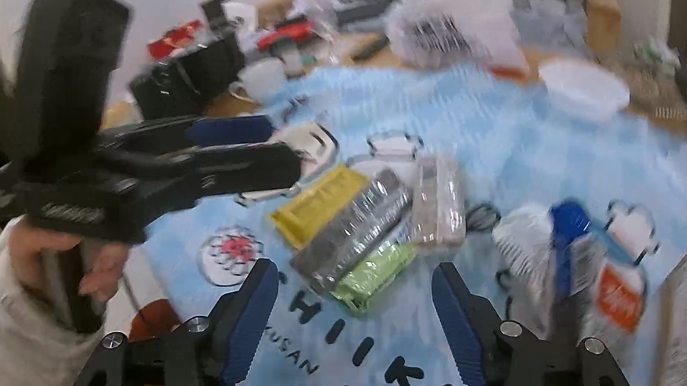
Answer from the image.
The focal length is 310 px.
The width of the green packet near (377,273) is 27 mm.
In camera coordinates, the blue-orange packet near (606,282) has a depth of 142 mm.
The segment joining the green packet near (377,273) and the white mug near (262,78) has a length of 411 mm.
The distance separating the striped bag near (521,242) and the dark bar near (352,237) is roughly 130 mm.
